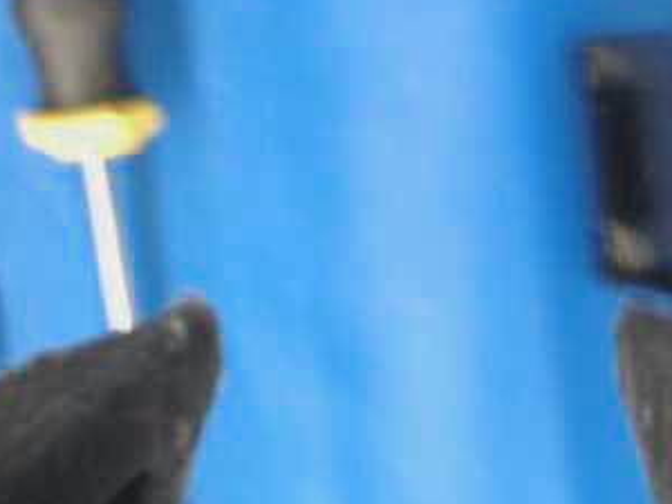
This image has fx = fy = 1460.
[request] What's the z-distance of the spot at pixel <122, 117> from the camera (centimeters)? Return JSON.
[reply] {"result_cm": 24.4}
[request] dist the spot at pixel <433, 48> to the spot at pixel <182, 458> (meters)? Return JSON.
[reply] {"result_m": 0.133}
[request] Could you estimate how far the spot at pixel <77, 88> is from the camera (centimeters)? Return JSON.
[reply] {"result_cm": 24.3}
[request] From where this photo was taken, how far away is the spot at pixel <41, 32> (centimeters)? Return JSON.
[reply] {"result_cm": 24.0}
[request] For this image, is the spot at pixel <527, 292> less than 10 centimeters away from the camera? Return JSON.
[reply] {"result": false}
